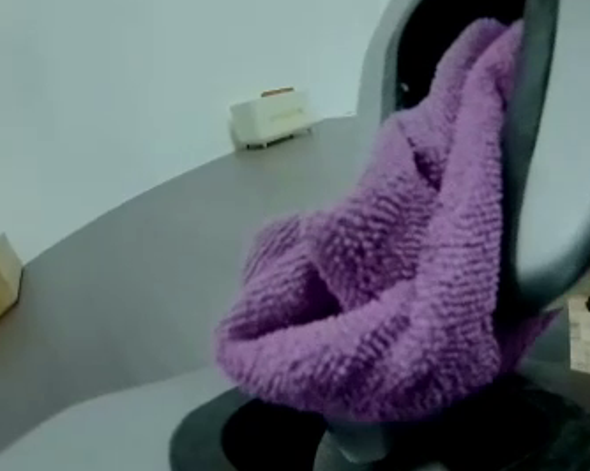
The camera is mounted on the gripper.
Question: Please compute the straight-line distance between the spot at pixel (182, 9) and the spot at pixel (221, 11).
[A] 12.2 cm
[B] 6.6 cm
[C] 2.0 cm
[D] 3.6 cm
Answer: A

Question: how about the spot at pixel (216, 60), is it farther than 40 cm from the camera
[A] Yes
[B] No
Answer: A

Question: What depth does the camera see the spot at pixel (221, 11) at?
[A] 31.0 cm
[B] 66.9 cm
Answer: B

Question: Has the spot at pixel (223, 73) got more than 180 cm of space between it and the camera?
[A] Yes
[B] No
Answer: B

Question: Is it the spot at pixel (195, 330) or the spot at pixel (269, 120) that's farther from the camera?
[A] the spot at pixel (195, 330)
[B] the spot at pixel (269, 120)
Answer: B

